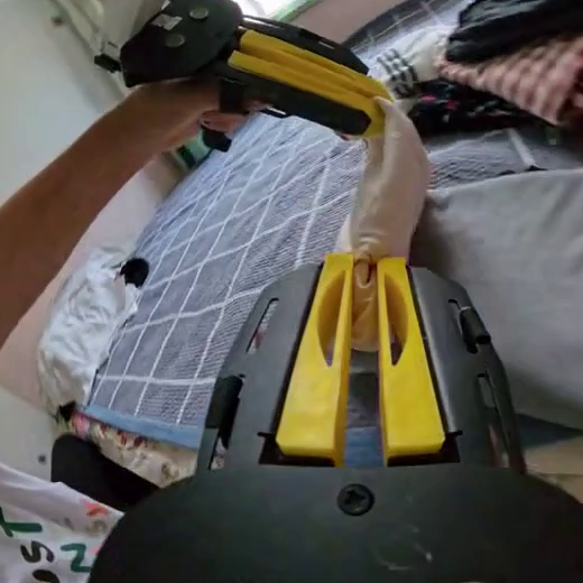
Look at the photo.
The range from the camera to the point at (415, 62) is 48.2 centimeters.
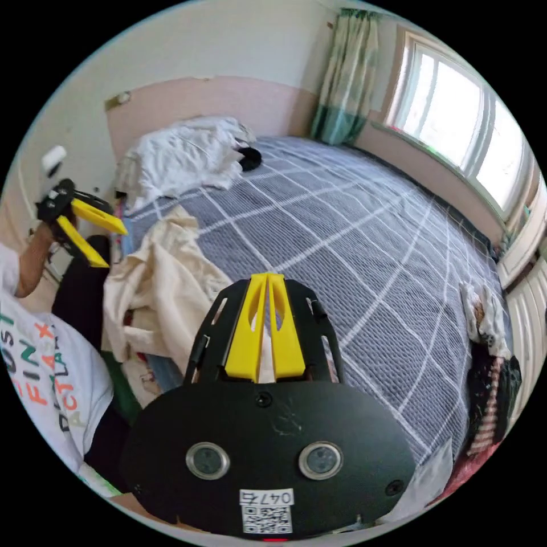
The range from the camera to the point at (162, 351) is 19.9 centimeters.
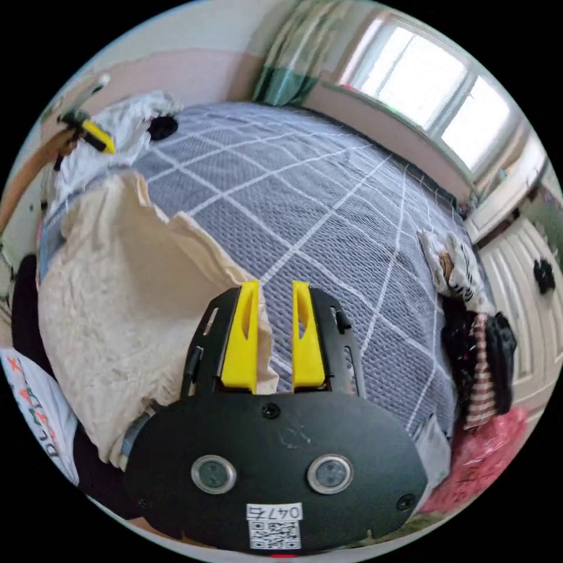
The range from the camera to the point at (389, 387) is 20.6 centimeters.
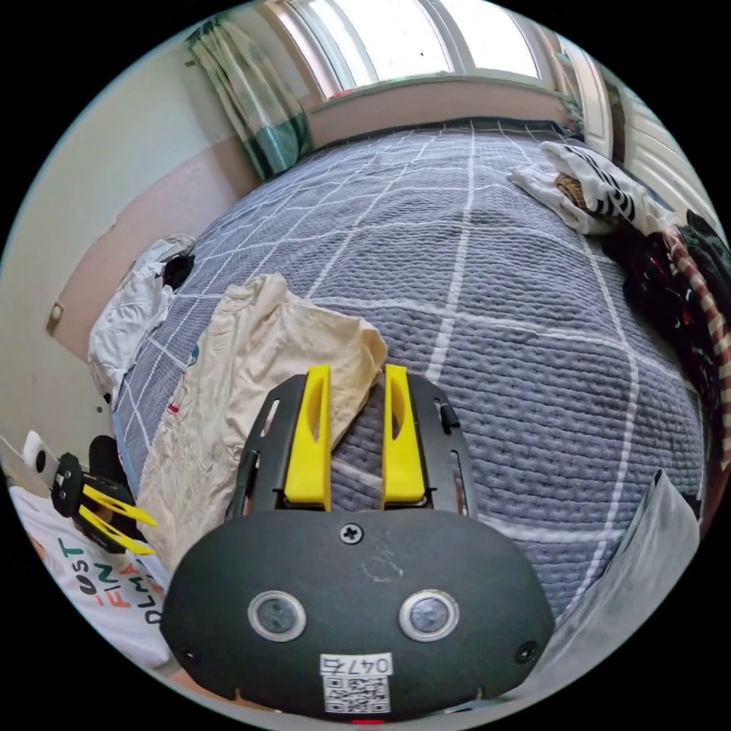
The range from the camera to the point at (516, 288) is 17.9 centimeters.
